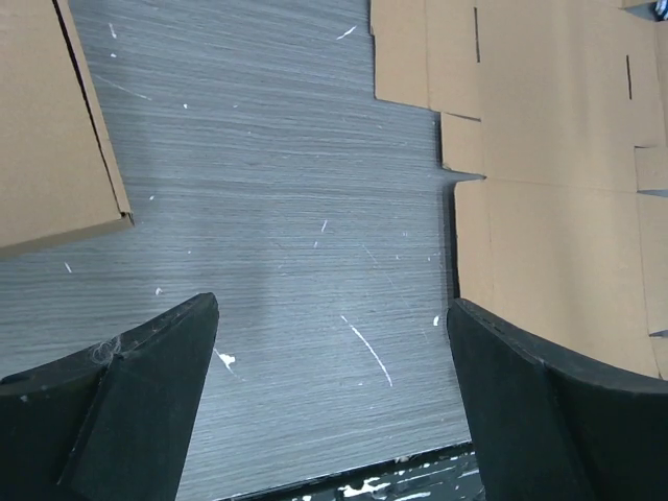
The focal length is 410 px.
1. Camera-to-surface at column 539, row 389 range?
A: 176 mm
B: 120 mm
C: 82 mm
C
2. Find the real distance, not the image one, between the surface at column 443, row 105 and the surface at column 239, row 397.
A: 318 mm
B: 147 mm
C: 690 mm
A
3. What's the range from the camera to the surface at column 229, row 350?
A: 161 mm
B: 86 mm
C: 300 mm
C
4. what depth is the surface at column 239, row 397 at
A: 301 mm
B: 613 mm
A
